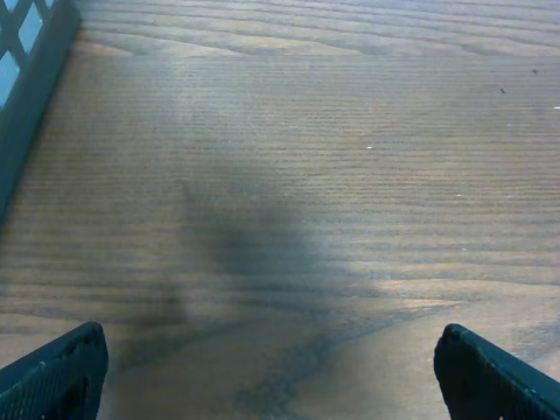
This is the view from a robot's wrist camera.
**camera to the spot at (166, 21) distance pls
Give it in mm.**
270 millimeters

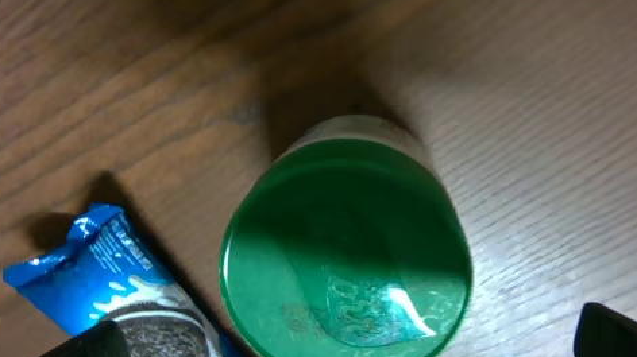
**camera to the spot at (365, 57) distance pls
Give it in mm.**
178 millimeters

